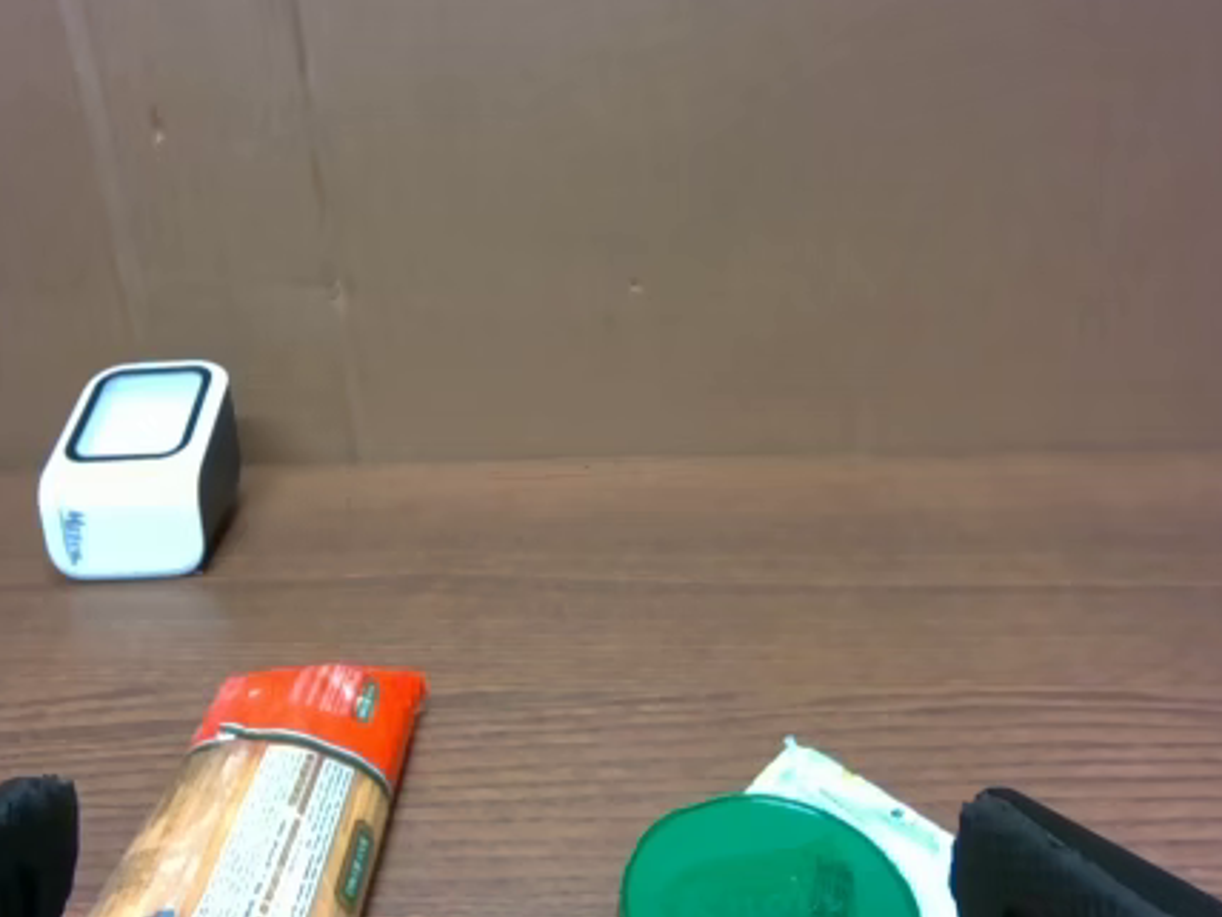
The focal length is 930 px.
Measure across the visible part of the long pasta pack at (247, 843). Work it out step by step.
Actual span: about 7.6 cm
Endpoints: (152, 816), (368, 878)
Span in pixels = sqrt((368 - 152)^2 + (878 - 816)^2) = 225 px
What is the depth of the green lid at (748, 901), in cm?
19.7
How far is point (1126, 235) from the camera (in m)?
0.550
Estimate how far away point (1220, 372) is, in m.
0.578
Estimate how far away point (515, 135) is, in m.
0.558
